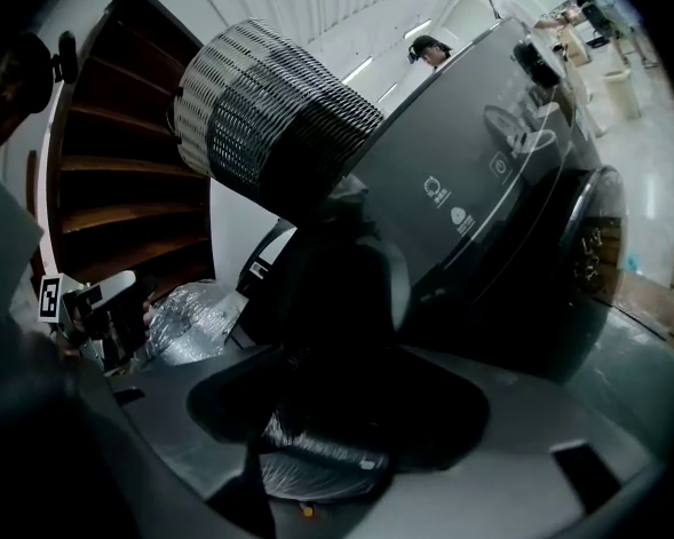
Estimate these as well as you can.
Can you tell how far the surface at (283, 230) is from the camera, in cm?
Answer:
104.0 cm
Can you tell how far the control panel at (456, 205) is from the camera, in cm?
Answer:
9.3 cm
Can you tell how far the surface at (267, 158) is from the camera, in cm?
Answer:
26.0 cm
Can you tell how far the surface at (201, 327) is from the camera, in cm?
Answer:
40.1 cm
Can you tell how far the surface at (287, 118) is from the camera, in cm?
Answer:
22.5 cm
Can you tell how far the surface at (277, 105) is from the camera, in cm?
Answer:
21.5 cm
